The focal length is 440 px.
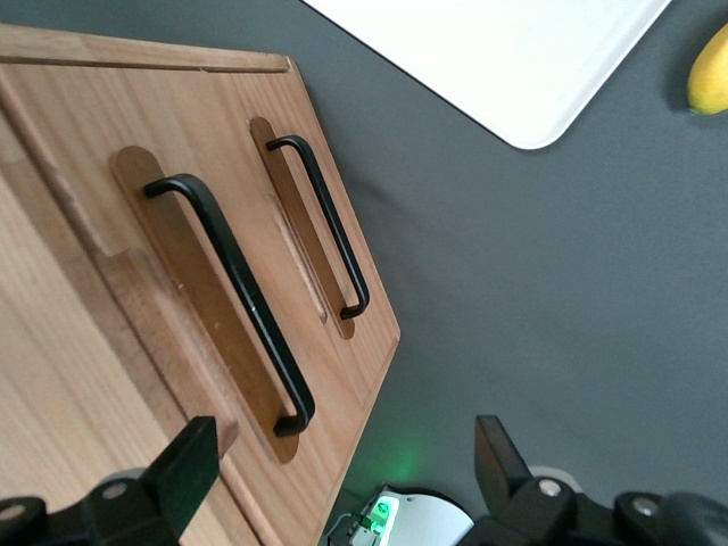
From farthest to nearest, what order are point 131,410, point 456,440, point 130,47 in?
point 456,440
point 130,47
point 131,410

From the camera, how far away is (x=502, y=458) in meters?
0.110

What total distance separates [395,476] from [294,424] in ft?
1.511

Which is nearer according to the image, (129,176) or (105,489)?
(105,489)

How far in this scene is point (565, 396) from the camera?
0.526 meters

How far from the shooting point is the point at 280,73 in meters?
0.422

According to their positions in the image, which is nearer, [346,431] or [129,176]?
[129,176]

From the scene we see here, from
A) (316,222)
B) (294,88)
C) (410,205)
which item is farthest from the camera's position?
(410,205)

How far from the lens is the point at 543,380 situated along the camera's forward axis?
526 millimetres

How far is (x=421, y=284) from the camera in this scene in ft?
1.710

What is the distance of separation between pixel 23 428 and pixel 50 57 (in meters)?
0.203

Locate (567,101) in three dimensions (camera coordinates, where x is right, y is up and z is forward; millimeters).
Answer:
(180, 157, 397)

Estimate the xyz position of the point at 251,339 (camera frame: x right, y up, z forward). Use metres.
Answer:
(-0.074, -0.042, 0.276)

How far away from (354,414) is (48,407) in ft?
0.739

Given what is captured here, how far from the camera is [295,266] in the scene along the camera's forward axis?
360 millimetres

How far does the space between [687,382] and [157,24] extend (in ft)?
2.320

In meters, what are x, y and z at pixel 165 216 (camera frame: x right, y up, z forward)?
(-0.111, 0.031, 0.238)

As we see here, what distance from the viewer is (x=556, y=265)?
1.525 feet

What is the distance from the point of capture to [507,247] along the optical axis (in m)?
0.472

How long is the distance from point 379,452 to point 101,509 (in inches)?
24.17

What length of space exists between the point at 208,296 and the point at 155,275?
0.105 ft

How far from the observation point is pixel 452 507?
0.647 meters

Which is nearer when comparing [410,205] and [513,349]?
[410,205]
